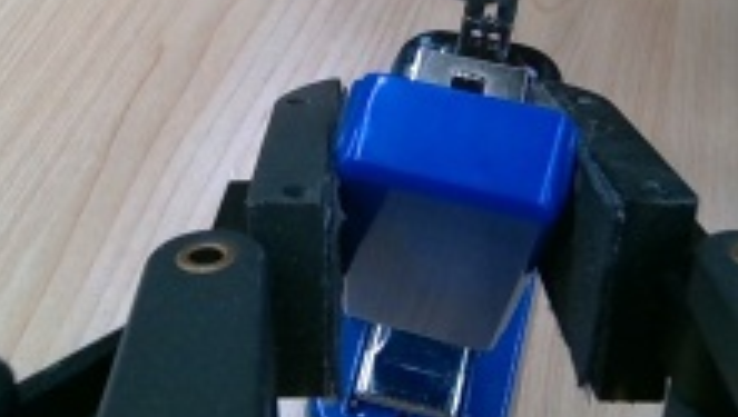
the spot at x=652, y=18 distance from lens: 26.0 cm
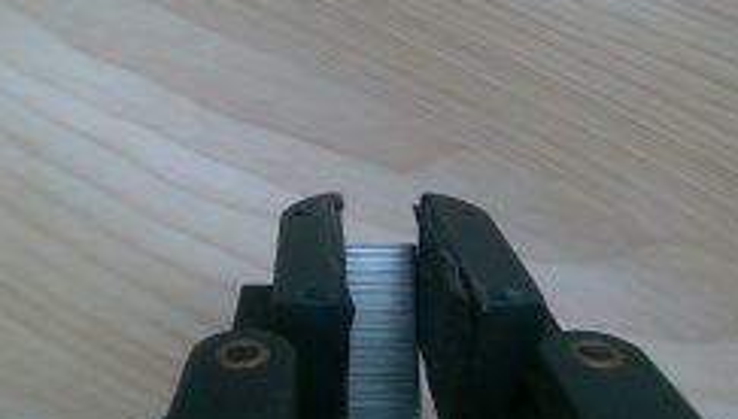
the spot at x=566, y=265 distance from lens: 15.8 cm
